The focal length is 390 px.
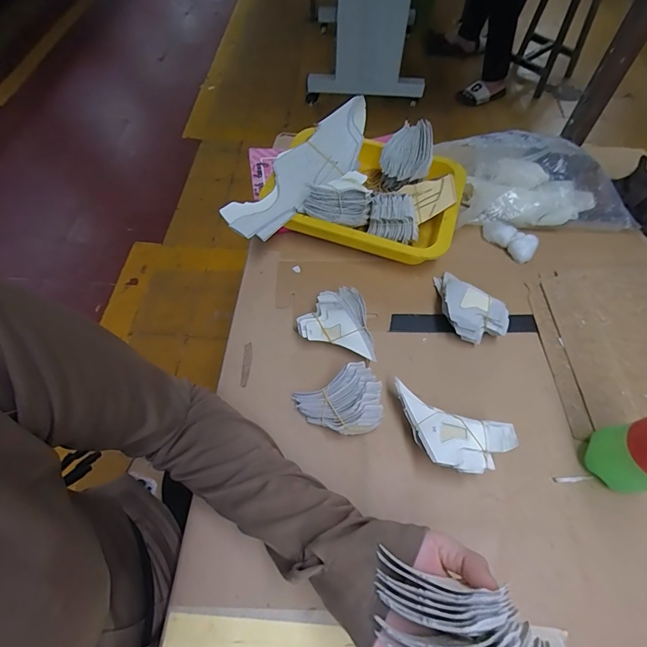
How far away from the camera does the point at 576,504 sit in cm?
38.4

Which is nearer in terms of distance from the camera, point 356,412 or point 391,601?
point 391,601

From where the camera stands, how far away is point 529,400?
43.7cm

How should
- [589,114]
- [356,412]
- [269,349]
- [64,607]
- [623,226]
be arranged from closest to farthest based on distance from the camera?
[64,607]
[356,412]
[269,349]
[623,226]
[589,114]

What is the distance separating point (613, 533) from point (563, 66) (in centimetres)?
219.0

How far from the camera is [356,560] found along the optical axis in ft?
0.90

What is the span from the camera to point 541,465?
40.4cm

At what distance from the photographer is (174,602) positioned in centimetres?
34.5

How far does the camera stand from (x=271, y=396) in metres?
0.44

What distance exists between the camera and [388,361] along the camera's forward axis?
1.515 ft

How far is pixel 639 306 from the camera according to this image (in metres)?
0.49

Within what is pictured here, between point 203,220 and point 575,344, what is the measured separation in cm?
135.0

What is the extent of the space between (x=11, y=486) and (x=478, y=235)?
557mm

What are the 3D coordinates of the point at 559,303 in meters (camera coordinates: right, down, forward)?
(0.296, -0.025, 0.493)

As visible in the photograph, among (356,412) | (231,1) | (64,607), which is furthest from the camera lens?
(231,1)

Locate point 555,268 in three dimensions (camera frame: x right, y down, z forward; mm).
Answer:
(305, -72, 518)

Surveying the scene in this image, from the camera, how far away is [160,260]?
1.40 meters

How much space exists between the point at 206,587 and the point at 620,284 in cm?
57.9

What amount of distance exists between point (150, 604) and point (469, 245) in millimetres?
558

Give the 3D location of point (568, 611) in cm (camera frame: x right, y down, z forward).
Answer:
(21.1, 24.8, 33.9)

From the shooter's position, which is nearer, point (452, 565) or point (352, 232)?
point (452, 565)

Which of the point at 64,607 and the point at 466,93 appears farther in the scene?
the point at 466,93

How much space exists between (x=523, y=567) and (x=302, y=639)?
206mm
